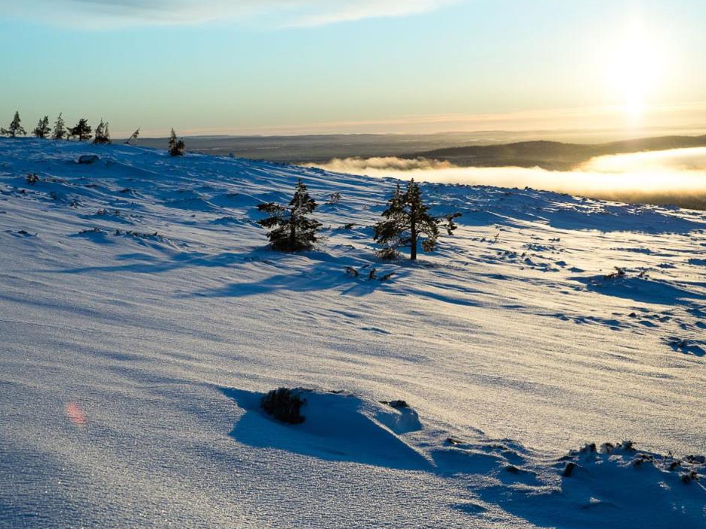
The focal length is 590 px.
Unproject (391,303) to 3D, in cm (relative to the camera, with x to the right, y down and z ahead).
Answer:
(67, 68, 1037)

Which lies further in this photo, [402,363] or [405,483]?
[402,363]

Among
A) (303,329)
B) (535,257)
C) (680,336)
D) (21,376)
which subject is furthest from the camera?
(535,257)

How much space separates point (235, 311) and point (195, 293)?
4.01 feet

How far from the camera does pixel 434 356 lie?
6949mm

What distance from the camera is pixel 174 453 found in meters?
3.50

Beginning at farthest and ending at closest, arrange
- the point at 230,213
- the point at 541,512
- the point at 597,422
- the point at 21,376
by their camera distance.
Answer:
the point at 230,213 → the point at 597,422 → the point at 21,376 → the point at 541,512

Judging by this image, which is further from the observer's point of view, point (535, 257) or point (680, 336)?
point (535, 257)

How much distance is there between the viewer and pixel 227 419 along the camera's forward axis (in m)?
4.10

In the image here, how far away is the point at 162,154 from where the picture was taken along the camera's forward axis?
34.3 metres

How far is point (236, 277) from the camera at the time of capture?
36.6 feet

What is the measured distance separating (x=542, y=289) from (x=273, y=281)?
620 centimetres

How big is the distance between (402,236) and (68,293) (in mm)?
12034

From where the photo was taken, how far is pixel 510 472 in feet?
12.7

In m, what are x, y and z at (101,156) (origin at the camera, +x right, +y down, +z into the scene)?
(-12.84, -5.51, 29.62)

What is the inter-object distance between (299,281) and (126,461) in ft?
27.6

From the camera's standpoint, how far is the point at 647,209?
112 feet

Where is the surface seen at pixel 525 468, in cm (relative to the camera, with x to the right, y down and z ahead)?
(113, 134, 394)

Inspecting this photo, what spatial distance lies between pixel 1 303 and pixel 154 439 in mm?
3817

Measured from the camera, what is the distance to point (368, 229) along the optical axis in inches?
835

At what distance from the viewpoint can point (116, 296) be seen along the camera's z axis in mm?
7890

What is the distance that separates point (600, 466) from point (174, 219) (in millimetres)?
16600
